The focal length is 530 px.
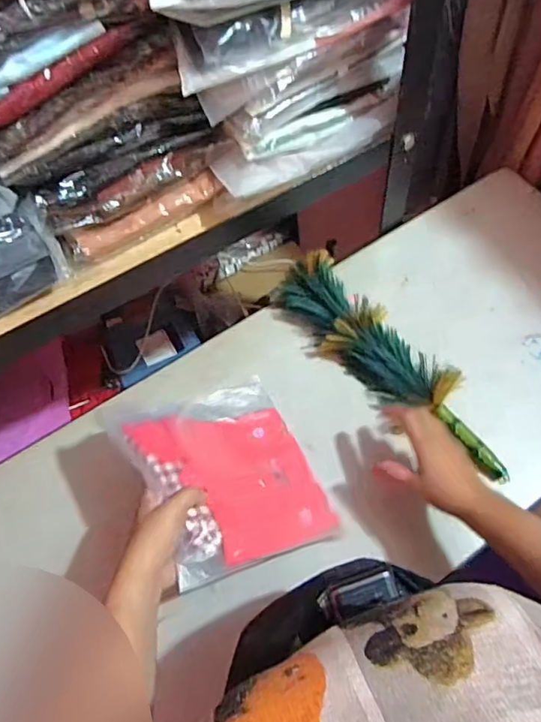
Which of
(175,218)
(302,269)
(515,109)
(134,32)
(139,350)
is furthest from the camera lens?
(139,350)

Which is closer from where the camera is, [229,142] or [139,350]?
[229,142]

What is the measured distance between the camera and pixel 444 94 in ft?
3.520

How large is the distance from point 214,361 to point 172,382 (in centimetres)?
7.1

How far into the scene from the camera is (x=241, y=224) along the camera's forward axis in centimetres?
127.2

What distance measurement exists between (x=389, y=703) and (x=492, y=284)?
0.653 m

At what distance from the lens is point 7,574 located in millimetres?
819

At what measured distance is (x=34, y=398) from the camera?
1.243 m

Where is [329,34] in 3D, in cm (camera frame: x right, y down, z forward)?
(6.5, -36.4, 56.0)

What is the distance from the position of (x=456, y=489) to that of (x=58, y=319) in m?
1.000

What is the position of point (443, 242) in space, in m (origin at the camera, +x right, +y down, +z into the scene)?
(0.275, -0.189, 0.814)

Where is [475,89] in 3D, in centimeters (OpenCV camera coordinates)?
(41.0, -54.3, 100.0)

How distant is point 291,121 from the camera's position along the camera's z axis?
0.659 m

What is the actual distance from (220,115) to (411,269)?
396mm

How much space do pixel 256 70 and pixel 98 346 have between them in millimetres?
879

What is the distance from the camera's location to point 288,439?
2.388ft

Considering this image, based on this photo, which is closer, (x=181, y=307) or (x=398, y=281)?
(x=398, y=281)

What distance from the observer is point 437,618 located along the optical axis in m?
0.321

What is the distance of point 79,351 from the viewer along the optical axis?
127.2 centimetres

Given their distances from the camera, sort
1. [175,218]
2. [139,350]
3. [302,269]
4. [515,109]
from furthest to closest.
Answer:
[139,350] > [515,109] > [302,269] > [175,218]

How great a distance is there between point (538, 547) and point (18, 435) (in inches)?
38.24

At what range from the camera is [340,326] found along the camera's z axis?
74.8 cm

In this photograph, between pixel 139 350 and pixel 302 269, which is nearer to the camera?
pixel 302 269
